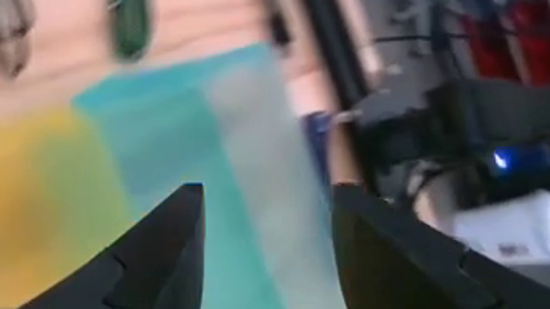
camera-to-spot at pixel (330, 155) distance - 57.8 cm
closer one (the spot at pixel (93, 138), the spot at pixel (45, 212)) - the spot at pixel (93, 138)
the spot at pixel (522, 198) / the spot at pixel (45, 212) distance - 379.7 cm
